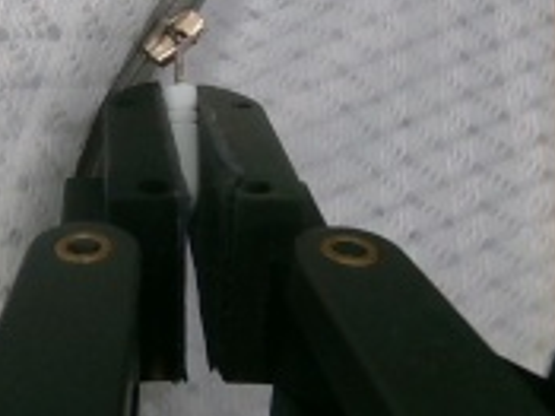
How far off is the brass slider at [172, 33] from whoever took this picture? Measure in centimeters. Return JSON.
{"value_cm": 13.2}

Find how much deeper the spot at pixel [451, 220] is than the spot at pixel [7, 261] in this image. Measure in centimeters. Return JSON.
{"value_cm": 3.5}

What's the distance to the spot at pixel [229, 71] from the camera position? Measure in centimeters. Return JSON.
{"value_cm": 15.9}

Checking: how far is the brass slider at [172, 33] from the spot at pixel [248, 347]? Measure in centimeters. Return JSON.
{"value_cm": 7.0}

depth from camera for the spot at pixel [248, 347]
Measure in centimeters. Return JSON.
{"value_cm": 8.7}

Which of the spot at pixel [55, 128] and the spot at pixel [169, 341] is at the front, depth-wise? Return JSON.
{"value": "spot at pixel [169, 341]"}

